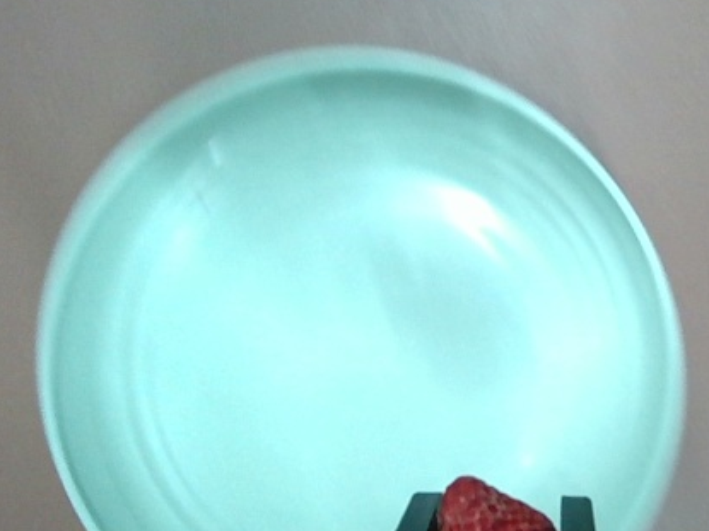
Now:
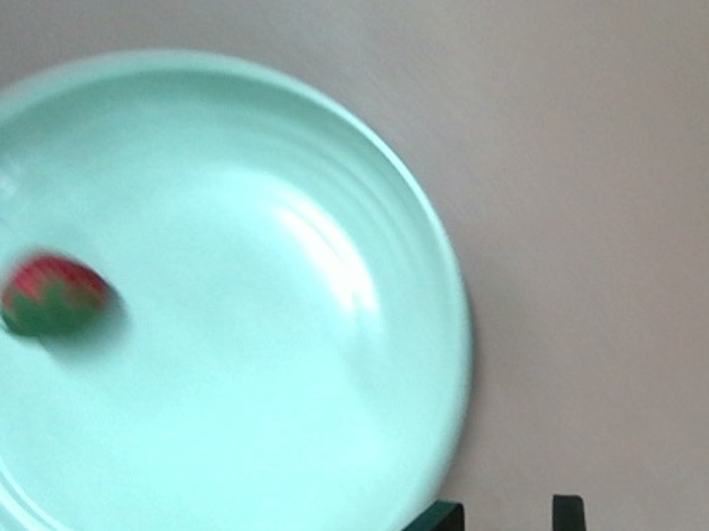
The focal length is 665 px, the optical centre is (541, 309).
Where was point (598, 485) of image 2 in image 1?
out of view
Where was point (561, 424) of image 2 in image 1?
out of view
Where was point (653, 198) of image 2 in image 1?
out of view
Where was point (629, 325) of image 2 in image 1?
out of view
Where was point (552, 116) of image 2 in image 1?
out of view
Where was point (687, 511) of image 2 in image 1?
out of view
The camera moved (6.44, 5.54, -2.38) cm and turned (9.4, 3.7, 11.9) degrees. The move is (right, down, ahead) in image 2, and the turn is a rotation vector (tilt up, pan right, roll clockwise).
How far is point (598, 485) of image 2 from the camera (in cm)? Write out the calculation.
Same point in image 1: out of view, so can't triangulate
Estimated depth: about 25.1 cm
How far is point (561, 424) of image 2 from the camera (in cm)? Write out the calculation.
Same point in image 1: out of view, so can't triangulate
Estimated depth: about 25.2 cm
